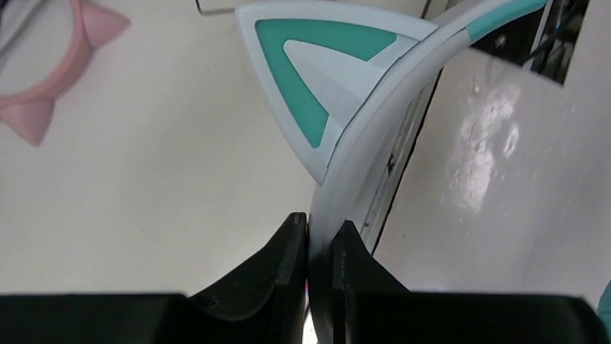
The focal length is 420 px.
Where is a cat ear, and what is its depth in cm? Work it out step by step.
Position in the image: (28, 118)
Edges: (25, 103), (25, 140)
Span in pixels = 140 − 103 = 37 px
Real span ≈ 3.9 cm
Distance from the camera = focal length × real span / span in pixels = 420 × 3.9 / 37 = 44.3 cm
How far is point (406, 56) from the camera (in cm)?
10.7
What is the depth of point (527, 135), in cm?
45.0
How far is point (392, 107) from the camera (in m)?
0.11
